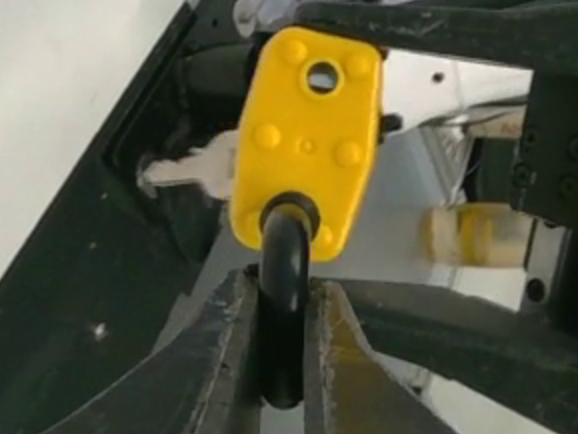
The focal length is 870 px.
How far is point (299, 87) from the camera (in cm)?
16.9
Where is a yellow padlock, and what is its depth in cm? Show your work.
Position in the image: (311, 109)
Edge pixels: (241, 131), (374, 156)
Apparent size = √((374 - 241)² + (156 - 131)²) = 135 px
Actual size ≈ 2.6 cm
Distance = focal length · actual size / apparent size = 870 · 2.6 / 135 = 16.8 cm
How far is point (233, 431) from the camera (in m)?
0.089
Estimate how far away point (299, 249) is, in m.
0.144
